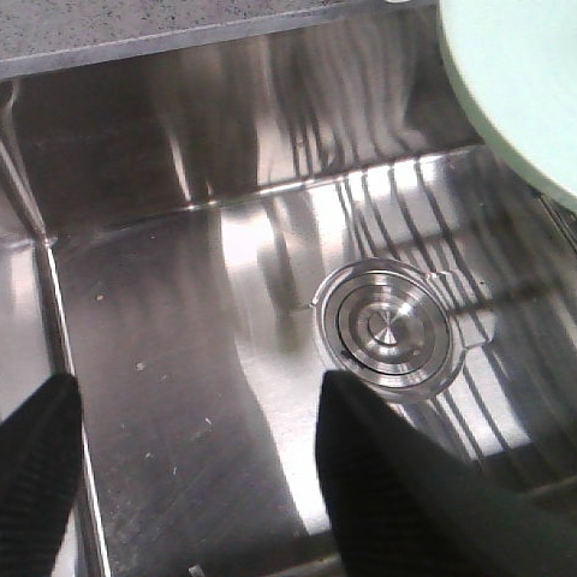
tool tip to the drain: 436 millimeters
